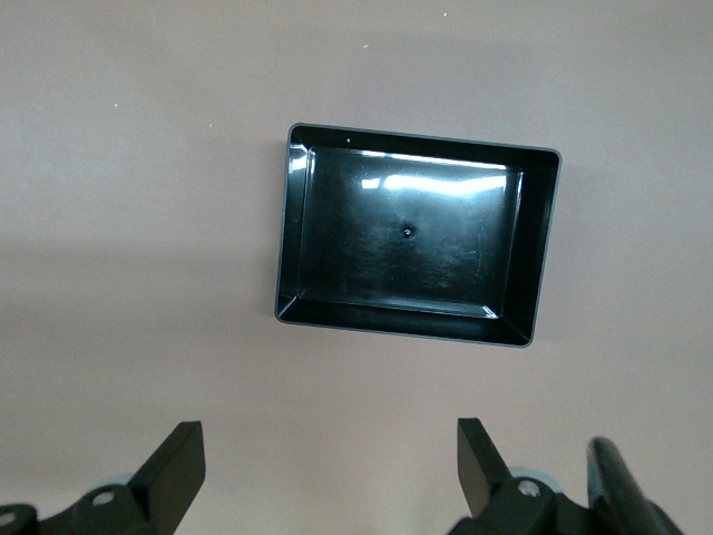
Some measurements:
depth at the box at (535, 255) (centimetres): 55.1
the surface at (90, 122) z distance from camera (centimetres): 60.6
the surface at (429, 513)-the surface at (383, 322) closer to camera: surface at (383, 322)
